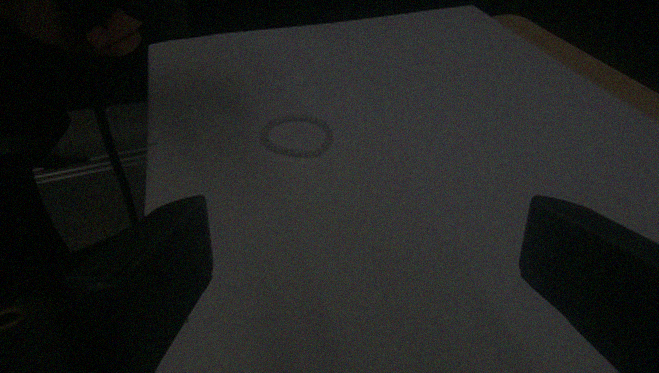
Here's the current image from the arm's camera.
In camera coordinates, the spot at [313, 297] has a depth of 9 in.
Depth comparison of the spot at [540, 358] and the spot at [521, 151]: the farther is the spot at [521, 151].
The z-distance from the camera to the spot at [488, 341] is 8 in.
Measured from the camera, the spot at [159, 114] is 13 in away.
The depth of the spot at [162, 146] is 12 in.
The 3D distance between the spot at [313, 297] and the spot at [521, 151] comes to 10 in.
